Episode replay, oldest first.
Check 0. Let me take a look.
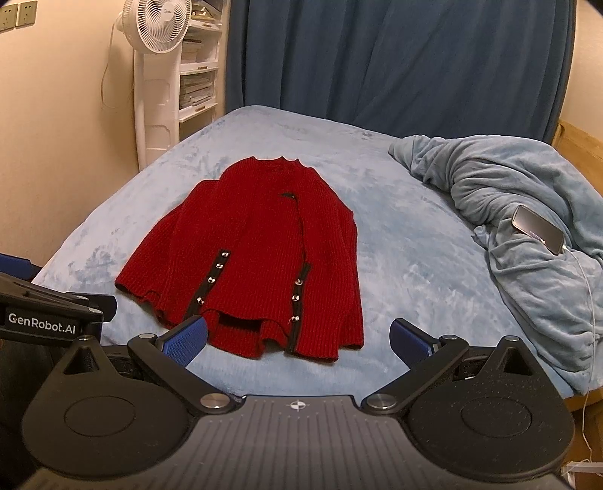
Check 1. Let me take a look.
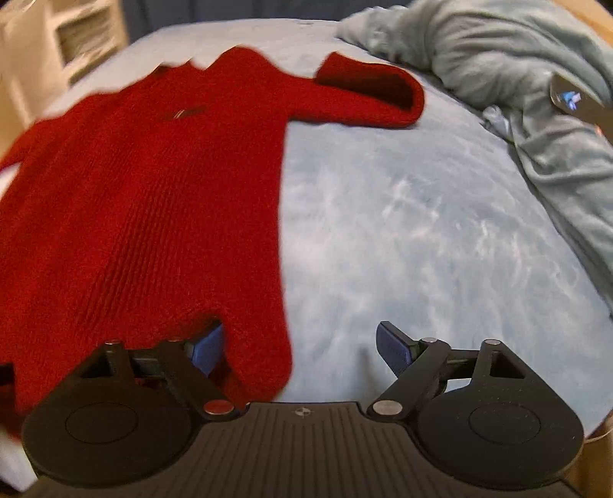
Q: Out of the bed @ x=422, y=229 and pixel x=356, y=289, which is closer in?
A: That would be pixel x=356, y=289.
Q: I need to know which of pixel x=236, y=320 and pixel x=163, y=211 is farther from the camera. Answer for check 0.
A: Pixel x=163, y=211 sits farther back.
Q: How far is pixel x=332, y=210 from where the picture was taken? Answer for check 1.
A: Looks like 0.256 metres.
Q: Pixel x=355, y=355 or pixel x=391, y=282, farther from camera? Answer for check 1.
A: The more distant is pixel x=391, y=282.
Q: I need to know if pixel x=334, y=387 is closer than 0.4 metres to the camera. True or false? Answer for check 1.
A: True
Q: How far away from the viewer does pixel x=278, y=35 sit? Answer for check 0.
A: 1.142 metres.
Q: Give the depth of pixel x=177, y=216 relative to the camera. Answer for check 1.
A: 0.221 metres, roughly.
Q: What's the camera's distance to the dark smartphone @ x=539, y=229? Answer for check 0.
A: That's 0.506 metres.
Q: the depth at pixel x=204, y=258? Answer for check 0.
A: Around 0.451 metres.
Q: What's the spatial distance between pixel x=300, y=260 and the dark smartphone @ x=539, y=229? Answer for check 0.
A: The distance is about 0.582 metres.
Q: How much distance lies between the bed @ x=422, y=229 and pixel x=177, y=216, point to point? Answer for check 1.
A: Close to 0.217 metres.
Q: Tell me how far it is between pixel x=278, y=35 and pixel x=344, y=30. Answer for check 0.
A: approx 0.345 metres
